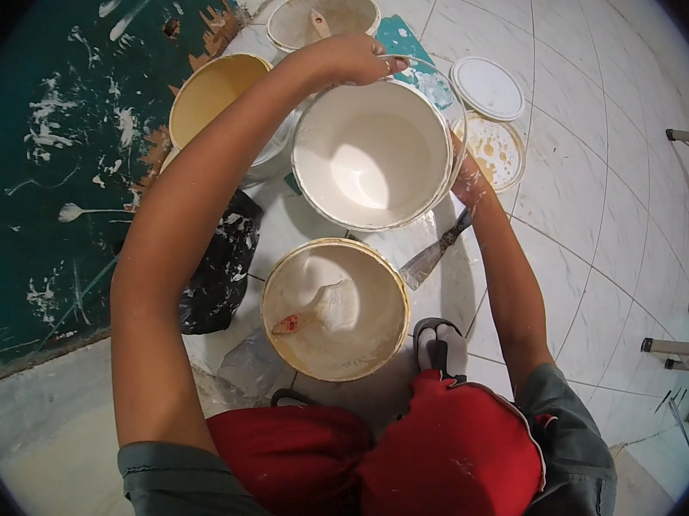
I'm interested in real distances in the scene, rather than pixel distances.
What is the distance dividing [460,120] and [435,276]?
1.052ft

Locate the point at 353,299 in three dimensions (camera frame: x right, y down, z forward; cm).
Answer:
(1.6, 7.5, 48.1)

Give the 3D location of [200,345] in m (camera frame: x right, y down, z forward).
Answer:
(-0.338, 0.202, 0.533)

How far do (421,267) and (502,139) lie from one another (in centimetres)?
32.8

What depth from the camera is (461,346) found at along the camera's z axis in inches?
17.80

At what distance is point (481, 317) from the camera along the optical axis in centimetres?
48.0

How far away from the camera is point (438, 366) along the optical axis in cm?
44.1

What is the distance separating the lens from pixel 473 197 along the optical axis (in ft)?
1.149

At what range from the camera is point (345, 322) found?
0.468 metres

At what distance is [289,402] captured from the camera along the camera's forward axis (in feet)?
1.650

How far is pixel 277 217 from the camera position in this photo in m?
0.496

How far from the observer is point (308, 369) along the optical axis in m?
0.322

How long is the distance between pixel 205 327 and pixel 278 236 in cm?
23.9

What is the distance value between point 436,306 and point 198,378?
0.581m

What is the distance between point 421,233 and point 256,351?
376 millimetres

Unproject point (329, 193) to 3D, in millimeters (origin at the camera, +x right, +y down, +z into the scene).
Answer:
(-24, -107, 432)

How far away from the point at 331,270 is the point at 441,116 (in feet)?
1.064

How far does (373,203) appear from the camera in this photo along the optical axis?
428mm
